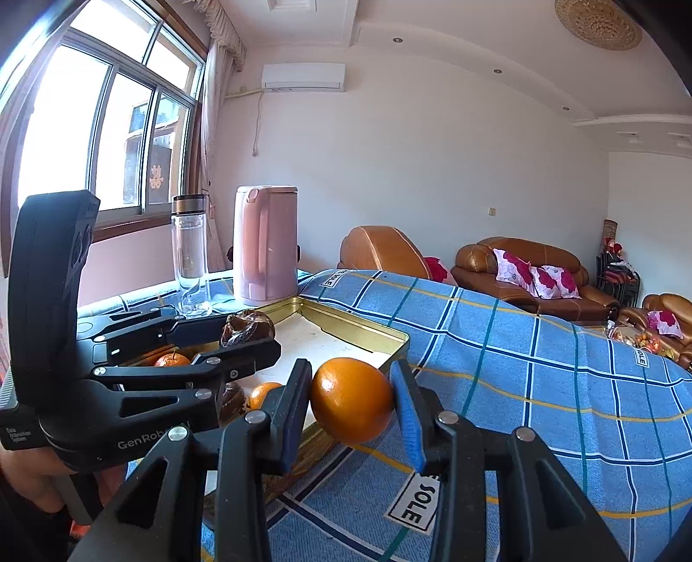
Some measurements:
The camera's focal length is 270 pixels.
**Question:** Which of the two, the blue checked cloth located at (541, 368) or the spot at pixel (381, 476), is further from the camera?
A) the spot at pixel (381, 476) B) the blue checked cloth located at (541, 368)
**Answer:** B) the blue checked cloth located at (541, 368)

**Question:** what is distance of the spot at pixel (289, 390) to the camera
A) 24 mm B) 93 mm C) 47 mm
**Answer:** B) 93 mm

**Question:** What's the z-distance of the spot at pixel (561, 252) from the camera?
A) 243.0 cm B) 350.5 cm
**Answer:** A) 243.0 cm

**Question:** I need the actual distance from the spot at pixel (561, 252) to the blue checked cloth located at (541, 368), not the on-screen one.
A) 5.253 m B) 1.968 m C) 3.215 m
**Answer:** C) 3.215 m

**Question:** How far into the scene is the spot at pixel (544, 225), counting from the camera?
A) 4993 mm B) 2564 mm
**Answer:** B) 2564 mm

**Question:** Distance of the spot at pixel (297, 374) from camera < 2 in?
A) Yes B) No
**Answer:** B) No

